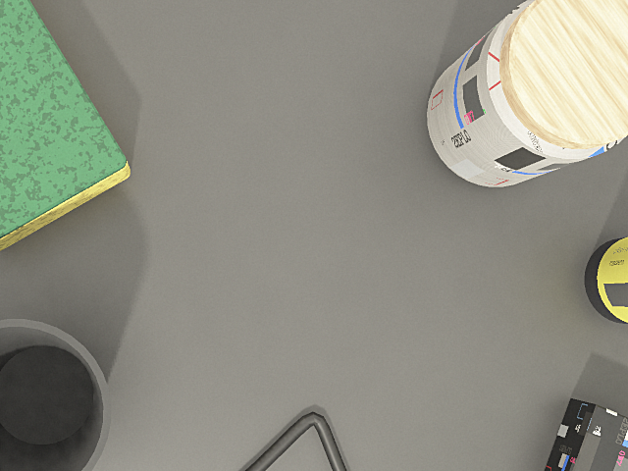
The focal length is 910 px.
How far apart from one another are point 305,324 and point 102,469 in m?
0.118

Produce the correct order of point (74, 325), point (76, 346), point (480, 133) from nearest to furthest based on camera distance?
1. point (76, 346)
2. point (480, 133)
3. point (74, 325)

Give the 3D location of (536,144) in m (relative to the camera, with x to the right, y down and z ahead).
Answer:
(0.089, -0.037, 0.365)

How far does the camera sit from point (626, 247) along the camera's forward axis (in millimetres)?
435

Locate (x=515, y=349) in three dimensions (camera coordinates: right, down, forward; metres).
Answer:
(0.102, 0.058, 0.459)

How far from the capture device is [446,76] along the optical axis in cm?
43.4

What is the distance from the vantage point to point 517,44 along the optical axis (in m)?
0.347

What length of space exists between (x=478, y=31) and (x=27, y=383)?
283 mm

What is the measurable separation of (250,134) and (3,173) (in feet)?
0.392

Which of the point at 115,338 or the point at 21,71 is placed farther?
the point at 115,338

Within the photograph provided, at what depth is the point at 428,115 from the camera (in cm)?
45.3

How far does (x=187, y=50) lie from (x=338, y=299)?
143 millimetres

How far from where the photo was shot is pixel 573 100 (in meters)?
0.349

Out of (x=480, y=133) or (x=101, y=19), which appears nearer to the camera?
(x=480, y=133)

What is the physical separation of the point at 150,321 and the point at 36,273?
0.190 feet

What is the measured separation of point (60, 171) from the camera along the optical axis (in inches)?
15.59

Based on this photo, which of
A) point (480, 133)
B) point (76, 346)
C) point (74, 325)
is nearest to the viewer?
point (76, 346)

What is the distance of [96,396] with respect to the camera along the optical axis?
39.8 cm

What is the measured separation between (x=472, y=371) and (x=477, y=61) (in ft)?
0.526

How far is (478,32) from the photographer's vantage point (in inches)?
18.47

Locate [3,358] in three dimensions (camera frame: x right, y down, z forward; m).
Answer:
(-0.140, 0.056, 0.410)

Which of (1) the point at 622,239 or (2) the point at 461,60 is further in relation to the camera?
(1) the point at 622,239

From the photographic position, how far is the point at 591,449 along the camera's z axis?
0.429 m
